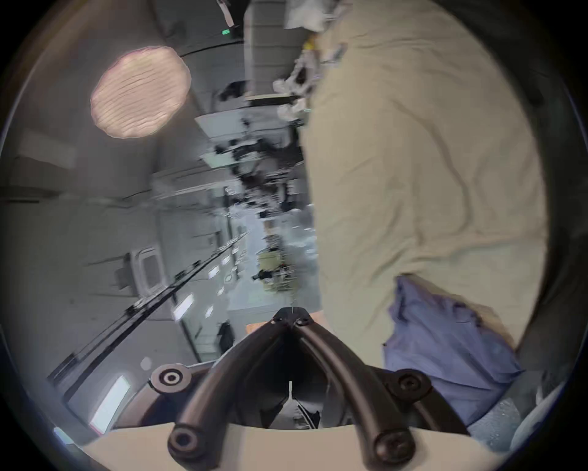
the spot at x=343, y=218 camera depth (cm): 66.4
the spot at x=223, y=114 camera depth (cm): 224.2
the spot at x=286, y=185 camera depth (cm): 368.3
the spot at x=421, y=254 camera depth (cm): 32.3
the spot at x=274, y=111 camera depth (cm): 256.9
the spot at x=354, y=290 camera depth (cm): 71.1
